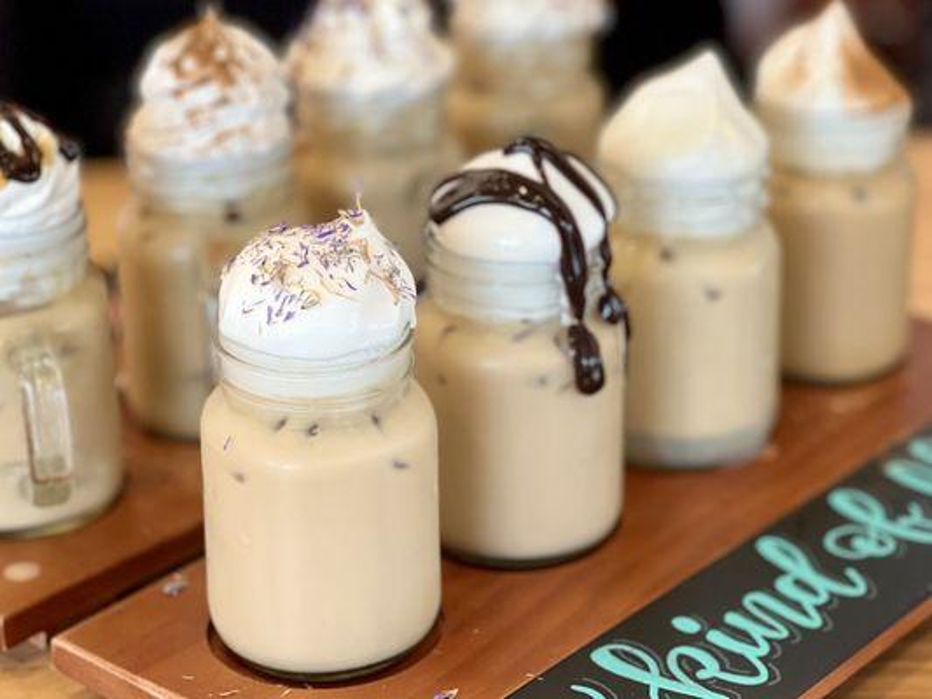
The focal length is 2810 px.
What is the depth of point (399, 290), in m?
0.736
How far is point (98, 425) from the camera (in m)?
0.827
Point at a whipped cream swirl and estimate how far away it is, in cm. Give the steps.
Location: (317, 294)
Opposite edges: (221, 304), (413, 282)
Span in the image = √((413 - 221)² + (304 - 282)²) = 193 px
Actual span ≈ 5.0 cm
Distance from the camera = focal length × actual span / span in the image = 2810 × 5.0 / 193 = 72.8 cm
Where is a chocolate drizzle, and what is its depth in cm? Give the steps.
Location: (563, 226)
Opposite edges: (504, 151), (604, 383)
Span in the image = √((604 - 504)² + (383 - 151)²) = 253 px
Actual span ≈ 7.1 cm
Distance from the camera = focal length × actual span / span in the image = 2810 × 7.1 / 253 = 78.9 cm
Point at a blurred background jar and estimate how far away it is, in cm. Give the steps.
Location: (196, 207)
Opposite edges: (154, 430), (228, 21)
Span in the image = √((228 - 154)² + (430 - 21)²) = 416 px
Actual span ≈ 12.8 cm
Distance from the camera = focal length × actual span / span in the image = 2810 × 12.8 / 416 = 86.5 cm
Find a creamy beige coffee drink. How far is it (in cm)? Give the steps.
Location: (320, 458)
Opposite edges: (317, 228), (324, 675)
Span in the image = √((324 - 317)² + (675 - 228)²) = 447 px
Actual span ≈ 11.8 cm
Distance from the camera = focal length × actual span / span in the image = 2810 × 11.8 / 447 = 74.2 cm
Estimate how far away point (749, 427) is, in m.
0.878
